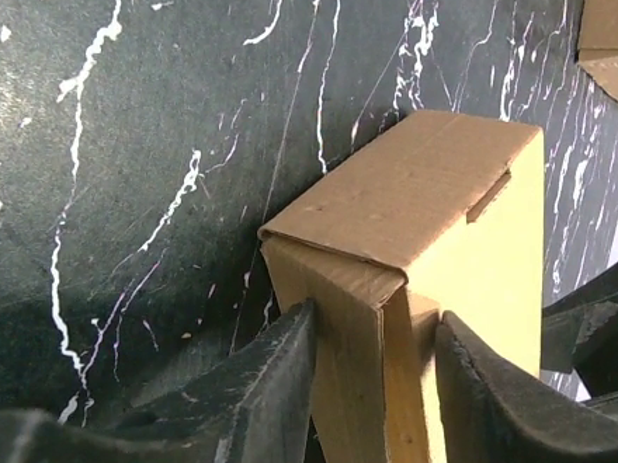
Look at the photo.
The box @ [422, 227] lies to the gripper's right.
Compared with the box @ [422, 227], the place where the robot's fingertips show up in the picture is lower.
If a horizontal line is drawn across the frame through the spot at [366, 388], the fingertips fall above it.
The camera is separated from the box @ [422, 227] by 140 mm.
